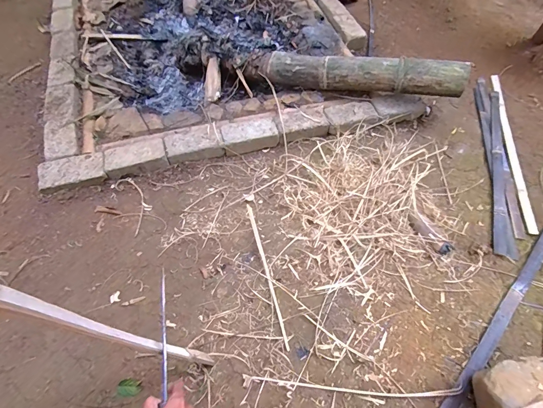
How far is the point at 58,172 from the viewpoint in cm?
109.5

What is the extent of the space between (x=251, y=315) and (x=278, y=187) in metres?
0.461

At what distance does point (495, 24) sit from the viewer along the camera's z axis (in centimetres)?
175.6

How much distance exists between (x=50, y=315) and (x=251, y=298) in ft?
2.116

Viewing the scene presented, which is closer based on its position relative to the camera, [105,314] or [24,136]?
[105,314]

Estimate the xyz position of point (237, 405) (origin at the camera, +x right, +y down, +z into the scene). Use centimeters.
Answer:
(-8.3, 48.7, 78.1)

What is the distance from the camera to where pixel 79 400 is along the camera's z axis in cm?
78.1

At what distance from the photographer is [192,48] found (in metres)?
1.450

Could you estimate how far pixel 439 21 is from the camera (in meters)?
1.807

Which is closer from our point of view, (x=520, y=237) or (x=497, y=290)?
(x=497, y=290)

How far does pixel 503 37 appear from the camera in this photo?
1688 mm

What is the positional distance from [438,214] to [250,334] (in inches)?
27.65

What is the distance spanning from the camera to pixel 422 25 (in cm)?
177.6

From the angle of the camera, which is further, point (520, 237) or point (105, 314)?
point (520, 237)

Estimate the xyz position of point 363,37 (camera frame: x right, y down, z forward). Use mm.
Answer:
(452, -817, 1584)

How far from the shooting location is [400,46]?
1673 mm

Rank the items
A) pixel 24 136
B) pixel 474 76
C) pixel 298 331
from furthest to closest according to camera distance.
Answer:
pixel 474 76 > pixel 24 136 > pixel 298 331

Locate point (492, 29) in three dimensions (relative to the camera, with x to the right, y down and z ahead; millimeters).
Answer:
(1187, -939, 1735)

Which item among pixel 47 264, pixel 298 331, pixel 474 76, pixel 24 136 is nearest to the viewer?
pixel 298 331

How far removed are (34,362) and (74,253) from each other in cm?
30.9

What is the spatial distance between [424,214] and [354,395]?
596 mm

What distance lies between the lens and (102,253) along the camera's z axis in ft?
3.327

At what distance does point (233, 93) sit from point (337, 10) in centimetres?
77.4
